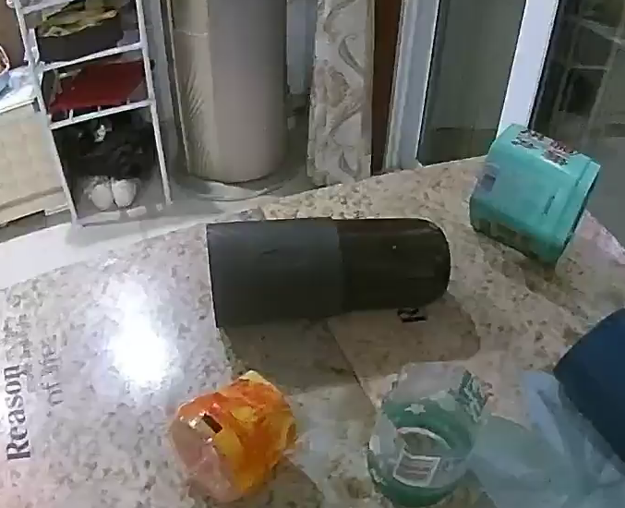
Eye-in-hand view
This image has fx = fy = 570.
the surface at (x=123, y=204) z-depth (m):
1.73
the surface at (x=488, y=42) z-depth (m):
1.59
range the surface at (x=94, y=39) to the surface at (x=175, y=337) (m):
1.22
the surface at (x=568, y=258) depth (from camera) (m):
0.51
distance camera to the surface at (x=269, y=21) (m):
1.56
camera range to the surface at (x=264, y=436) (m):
0.31
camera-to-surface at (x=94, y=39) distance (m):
1.35
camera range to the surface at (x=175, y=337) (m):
0.43
